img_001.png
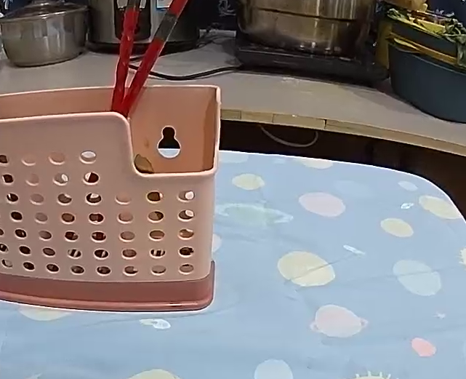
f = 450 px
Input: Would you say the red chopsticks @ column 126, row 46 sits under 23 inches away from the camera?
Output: Yep
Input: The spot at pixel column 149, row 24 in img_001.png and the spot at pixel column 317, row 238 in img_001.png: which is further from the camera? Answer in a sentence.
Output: The spot at pixel column 149, row 24 in img_001.png is further away.
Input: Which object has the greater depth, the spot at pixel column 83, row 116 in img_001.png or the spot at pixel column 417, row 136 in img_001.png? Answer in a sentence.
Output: The spot at pixel column 417, row 136 in img_001.png is the farther one.
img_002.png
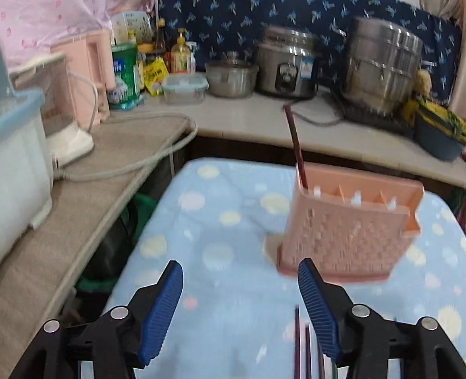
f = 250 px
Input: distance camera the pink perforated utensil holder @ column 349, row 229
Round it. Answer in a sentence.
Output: The depth is 10 inches.
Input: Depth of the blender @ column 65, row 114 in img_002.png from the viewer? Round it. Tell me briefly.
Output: About 19 inches.
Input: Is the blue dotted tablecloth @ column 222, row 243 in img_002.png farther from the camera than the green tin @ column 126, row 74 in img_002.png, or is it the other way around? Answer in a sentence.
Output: That would be the green tin.
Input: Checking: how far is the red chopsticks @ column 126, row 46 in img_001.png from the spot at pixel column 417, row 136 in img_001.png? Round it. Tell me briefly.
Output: Around 19 inches.
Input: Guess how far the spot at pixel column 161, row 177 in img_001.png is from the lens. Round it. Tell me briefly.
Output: Somewhere near 10 inches.
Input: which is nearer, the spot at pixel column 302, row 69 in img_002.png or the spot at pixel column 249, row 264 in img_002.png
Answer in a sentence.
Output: The spot at pixel column 249, row 264 in img_002.png is closer.
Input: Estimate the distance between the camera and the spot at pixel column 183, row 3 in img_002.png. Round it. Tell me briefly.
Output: Roughly 35 inches from the viewpoint.
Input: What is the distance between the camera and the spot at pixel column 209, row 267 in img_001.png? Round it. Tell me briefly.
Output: Maybe 12 inches.
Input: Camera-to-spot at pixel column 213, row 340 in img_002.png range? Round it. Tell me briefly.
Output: Around 10 inches.
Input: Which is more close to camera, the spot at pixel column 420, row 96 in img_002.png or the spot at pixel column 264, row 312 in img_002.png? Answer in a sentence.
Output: That's the spot at pixel column 264, row 312 in img_002.png.
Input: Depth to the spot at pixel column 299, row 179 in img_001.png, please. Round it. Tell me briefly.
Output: 20 inches.
